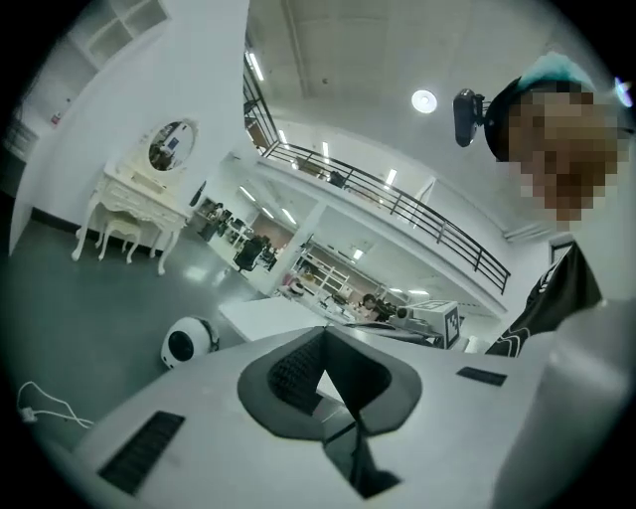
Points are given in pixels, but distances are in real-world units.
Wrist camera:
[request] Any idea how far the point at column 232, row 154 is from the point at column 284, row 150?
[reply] 1.72 m
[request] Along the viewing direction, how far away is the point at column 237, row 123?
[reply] 1.44 m
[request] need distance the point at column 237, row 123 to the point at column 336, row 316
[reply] 3.84 m
